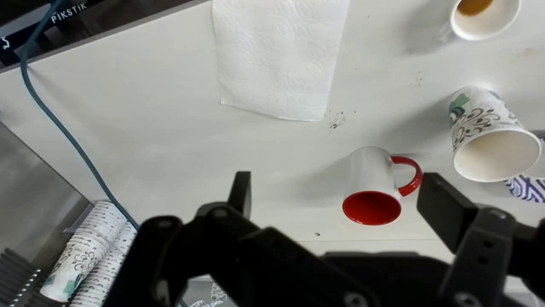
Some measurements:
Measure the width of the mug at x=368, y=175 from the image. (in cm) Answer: Somewhere near 9.7 centimeters.
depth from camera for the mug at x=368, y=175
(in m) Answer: Around 0.488 meters.
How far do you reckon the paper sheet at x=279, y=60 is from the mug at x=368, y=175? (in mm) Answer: Estimated: 223 millimeters.
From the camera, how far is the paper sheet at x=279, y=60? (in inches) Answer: Approximately 18.1 inches.
